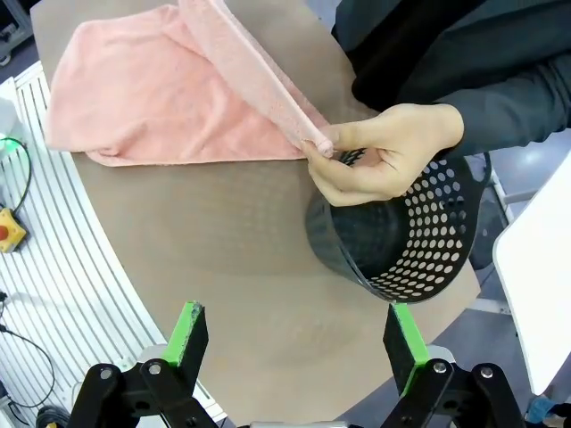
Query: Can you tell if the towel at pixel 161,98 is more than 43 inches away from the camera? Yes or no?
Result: no
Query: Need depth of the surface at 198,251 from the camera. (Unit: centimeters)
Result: 53.5 centimeters.
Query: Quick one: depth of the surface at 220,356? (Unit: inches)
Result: Roughly 20.6 inches from the viewpoint.
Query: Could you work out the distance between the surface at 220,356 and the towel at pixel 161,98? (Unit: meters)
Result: About 0.485 meters, straight-line.
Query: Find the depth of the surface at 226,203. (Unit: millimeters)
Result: I'd say 553 millimeters.
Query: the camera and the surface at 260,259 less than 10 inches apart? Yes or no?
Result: no
